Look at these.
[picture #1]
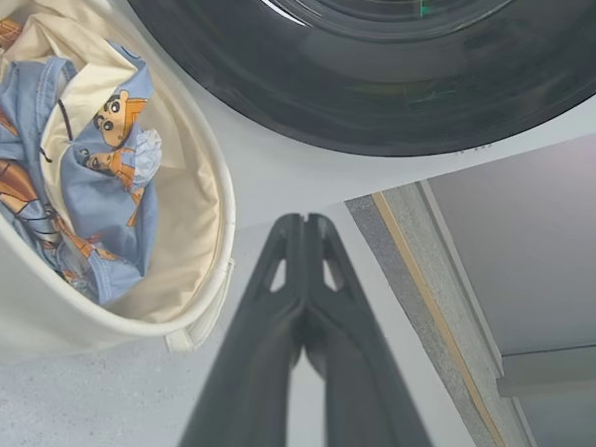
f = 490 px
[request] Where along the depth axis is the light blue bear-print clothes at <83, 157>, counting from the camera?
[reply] about 0.360 metres
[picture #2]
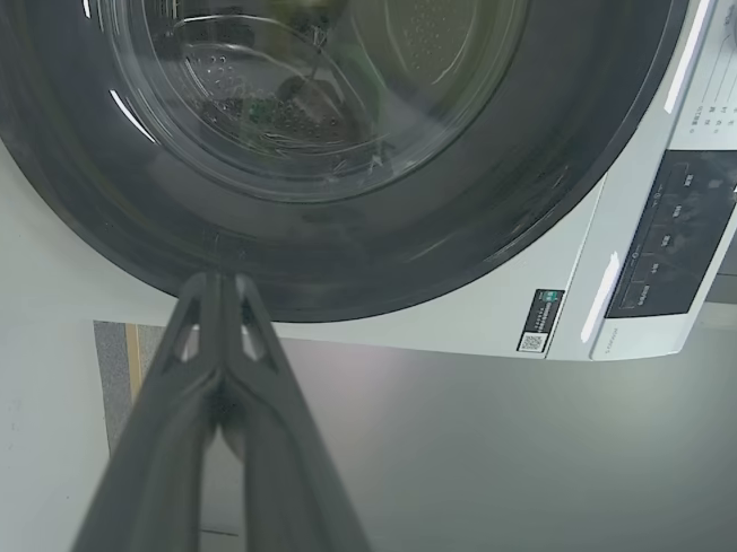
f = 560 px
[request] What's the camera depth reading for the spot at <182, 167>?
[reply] about 0.419 metres
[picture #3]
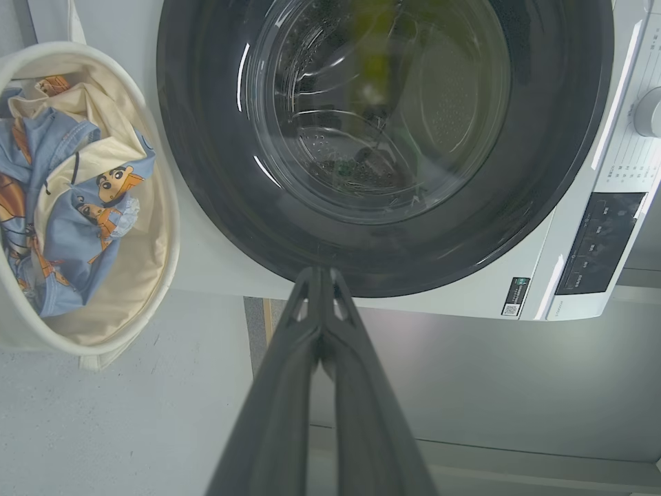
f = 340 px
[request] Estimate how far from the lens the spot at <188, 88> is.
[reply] about 0.385 metres
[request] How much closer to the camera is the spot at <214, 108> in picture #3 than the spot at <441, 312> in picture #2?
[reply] 0.114 metres
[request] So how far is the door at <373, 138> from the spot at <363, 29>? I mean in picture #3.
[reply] about 0.128 metres
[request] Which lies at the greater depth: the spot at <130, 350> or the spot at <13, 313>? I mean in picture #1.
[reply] the spot at <130, 350>
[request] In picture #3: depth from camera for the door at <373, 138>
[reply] about 0.443 metres
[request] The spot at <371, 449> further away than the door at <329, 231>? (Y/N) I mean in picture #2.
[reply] Y
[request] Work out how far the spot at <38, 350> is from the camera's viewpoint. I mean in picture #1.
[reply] about 0.409 metres
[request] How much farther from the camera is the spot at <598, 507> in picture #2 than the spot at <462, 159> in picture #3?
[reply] 1.443 metres
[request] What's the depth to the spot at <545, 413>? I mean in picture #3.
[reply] about 1.625 metres
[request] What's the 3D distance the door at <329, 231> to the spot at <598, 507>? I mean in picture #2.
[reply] about 1.729 metres
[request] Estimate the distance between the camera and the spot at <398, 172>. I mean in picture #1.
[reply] about 0.505 metres
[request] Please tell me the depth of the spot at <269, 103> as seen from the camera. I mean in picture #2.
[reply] about 0.439 metres
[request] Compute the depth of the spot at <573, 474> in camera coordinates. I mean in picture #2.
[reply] about 1.800 metres
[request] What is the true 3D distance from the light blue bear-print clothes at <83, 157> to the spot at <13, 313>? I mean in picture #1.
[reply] about 0.130 metres
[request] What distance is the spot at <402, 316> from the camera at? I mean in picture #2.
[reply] about 0.514 metres
